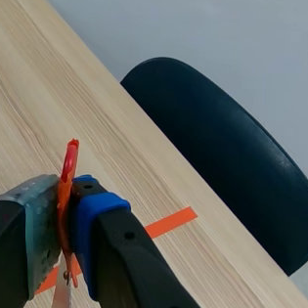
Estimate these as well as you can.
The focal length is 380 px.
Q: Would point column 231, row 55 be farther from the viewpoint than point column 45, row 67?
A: yes
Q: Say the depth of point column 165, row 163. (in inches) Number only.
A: 24.0
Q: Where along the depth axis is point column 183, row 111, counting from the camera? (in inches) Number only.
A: 26.7
